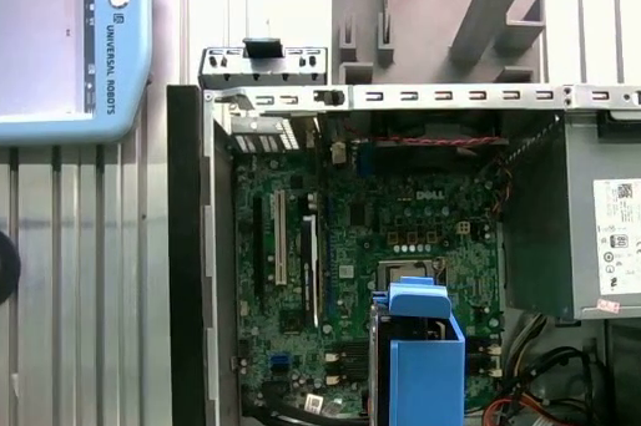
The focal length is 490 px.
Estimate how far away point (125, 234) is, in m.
0.46
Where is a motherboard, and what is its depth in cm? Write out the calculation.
Position in the image: (351, 237)
Opposite edges: (239, 283), (499, 277)
Span in the image = sqrt((499 - 239)**2 + (283 - 277)**2) = 260 px
Real span ~ 24.3 cm
Distance = focal length * real span / span in the image = 490 * 24.3 / 260 = 45.8 cm
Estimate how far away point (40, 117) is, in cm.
43.1
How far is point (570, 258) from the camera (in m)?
0.33
